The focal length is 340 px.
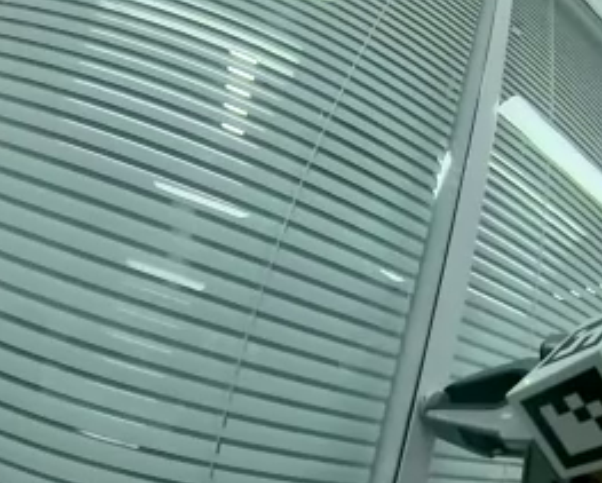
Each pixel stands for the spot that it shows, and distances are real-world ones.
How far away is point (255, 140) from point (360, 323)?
0.208 metres

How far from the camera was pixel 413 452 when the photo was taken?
270 millimetres

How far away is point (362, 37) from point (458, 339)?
0.402 meters

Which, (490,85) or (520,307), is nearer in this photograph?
(520,307)

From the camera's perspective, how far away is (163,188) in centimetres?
32.6

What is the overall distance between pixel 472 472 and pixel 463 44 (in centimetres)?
61.2

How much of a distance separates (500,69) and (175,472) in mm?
650

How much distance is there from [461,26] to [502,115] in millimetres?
183

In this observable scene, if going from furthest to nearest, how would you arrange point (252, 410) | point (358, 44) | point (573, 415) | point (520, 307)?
point (358, 44)
point (520, 307)
point (252, 410)
point (573, 415)

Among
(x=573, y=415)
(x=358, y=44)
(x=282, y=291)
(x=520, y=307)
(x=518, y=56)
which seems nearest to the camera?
(x=573, y=415)

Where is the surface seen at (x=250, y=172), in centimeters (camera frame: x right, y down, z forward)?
(-4.8, -6.5, 34.9)

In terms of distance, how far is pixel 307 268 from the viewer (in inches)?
13.07

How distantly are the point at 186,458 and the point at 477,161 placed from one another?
44.1 centimetres

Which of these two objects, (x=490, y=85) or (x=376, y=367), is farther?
(x=490, y=85)

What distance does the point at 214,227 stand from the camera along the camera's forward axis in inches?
12.79

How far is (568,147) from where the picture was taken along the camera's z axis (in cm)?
47.9

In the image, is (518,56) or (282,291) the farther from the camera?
(518,56)

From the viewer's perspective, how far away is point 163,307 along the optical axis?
0.293 metres

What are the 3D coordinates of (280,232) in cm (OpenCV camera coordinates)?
(-1.9, -0.9, 33.7)

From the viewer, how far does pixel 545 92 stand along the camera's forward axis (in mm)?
506

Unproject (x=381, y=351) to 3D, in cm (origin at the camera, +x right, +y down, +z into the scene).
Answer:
(7.5, 10.6, 32.0)

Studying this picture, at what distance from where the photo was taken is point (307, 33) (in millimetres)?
423

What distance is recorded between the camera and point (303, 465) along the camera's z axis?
269mm
